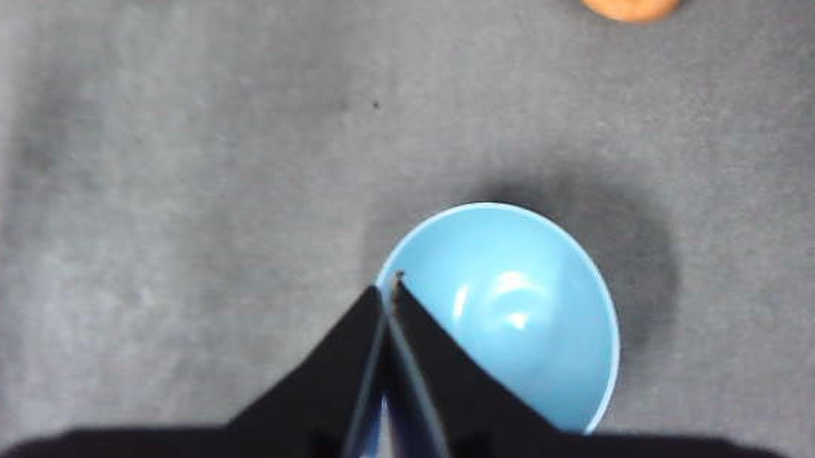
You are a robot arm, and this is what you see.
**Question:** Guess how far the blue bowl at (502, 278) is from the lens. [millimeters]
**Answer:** 354mm

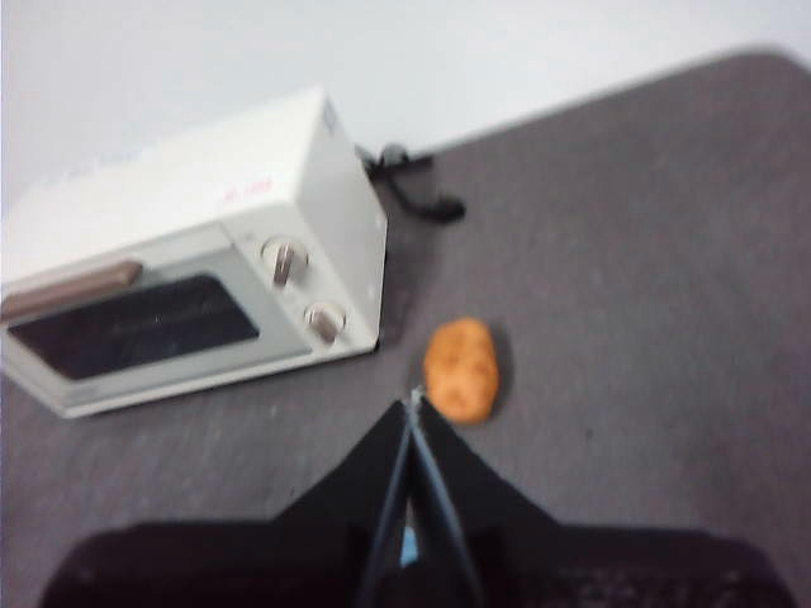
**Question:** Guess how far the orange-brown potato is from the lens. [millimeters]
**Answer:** 453mm

